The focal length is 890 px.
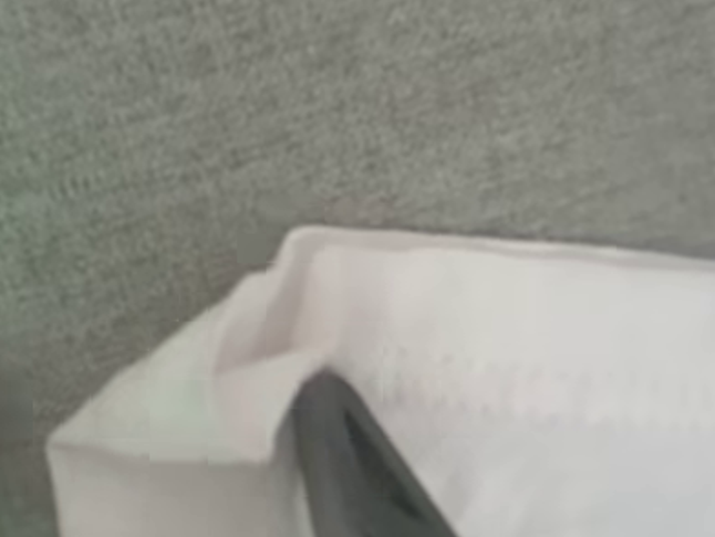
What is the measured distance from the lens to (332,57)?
0.09 meters

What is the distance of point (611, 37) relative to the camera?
10.1 cm

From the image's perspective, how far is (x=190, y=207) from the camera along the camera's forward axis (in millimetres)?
89

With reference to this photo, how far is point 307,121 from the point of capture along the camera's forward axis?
92mm

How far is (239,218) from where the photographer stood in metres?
0.09

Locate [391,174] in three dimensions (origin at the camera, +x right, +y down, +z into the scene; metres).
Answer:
(0.003, -0.010, 0.095)

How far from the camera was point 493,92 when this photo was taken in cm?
9.8

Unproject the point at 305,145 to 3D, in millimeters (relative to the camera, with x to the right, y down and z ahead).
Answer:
(-5, -12, 92)

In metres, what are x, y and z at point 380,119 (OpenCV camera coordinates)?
(0.002, -0.015, 0.094)

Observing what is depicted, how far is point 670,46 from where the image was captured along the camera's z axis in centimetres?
10.3

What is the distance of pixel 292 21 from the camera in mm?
90

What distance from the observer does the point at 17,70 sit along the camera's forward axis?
0.273 feet
